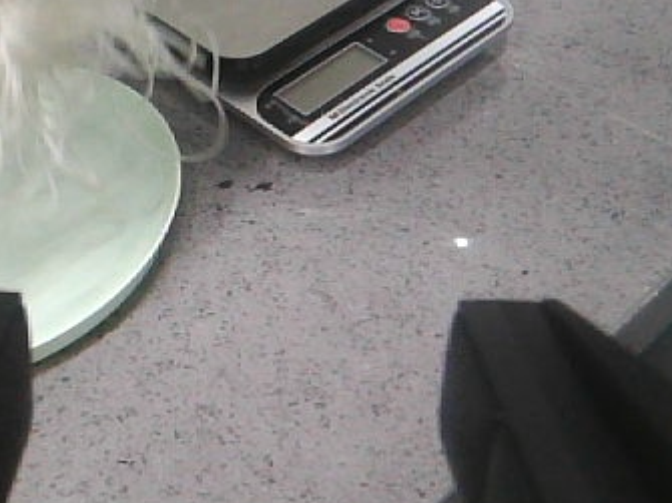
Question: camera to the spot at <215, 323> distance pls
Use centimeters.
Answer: approximately 38.0 cm

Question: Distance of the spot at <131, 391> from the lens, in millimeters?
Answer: approximately 360 mm

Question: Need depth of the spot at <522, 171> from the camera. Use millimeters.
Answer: approximately 432 mm

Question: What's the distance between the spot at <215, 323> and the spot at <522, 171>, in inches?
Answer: approximately 5.9 in

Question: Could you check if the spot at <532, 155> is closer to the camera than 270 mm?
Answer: no

